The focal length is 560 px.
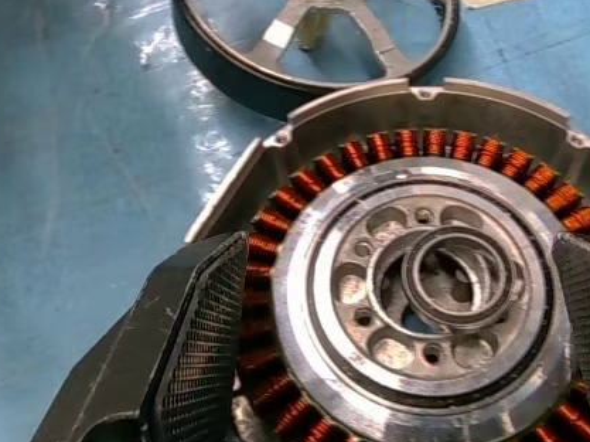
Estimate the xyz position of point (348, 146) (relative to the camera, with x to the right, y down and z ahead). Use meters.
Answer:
(0.012, -0.017, 0.125)

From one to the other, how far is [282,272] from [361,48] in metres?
0.091

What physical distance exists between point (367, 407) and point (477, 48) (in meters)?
0.118

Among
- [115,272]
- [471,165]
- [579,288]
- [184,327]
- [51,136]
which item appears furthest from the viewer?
[51,136]

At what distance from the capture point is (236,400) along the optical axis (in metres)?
0.115

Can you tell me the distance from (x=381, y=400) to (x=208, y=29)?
0.100 m

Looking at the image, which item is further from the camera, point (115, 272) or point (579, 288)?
point (115, 272)

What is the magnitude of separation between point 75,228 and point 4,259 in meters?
0.020

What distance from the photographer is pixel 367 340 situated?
105 mm

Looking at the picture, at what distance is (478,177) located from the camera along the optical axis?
0.374 ft

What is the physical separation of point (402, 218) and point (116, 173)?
88 millimetres

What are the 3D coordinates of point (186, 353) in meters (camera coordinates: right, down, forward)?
(-0.013, 0.016, 0.070)

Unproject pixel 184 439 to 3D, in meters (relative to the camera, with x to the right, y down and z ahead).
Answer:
(-0.013, 0.026, 0.068)

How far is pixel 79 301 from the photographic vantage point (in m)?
0.145

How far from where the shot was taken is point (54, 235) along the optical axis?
156 mm

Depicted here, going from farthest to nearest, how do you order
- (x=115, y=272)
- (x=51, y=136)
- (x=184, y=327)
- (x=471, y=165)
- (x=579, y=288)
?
(x=51, y=136) → (x=115, y=272) → (x=471, y=165) → (x=579, y=288) → (x=184, y=327)

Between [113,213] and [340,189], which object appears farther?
[113,213]

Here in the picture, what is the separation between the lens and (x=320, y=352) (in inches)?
4.15

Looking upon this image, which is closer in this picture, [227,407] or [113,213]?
[227,407]

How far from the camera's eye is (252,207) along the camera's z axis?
124 mm

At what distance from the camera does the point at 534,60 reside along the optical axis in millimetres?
162

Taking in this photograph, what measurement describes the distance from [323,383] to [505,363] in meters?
0.033

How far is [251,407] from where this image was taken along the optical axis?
0.106 m
